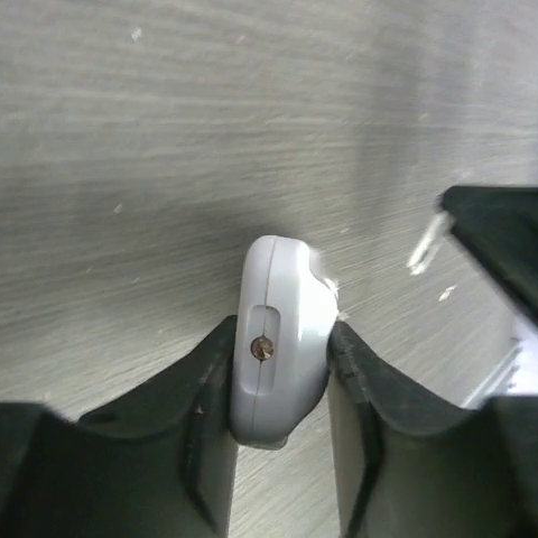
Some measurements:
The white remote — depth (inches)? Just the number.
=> 5
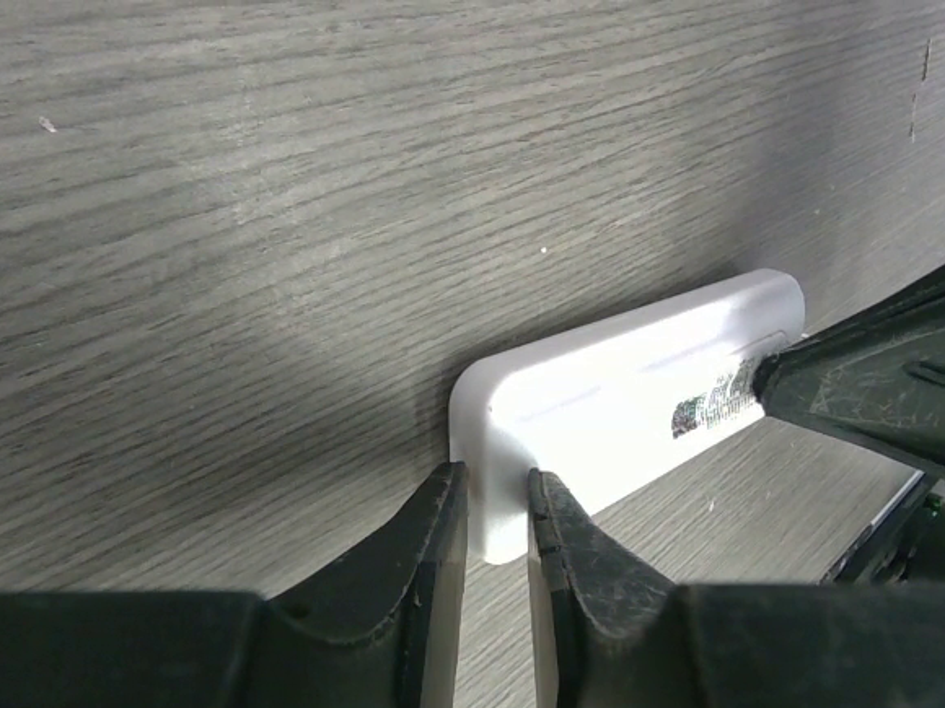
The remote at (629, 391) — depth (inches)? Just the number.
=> 6
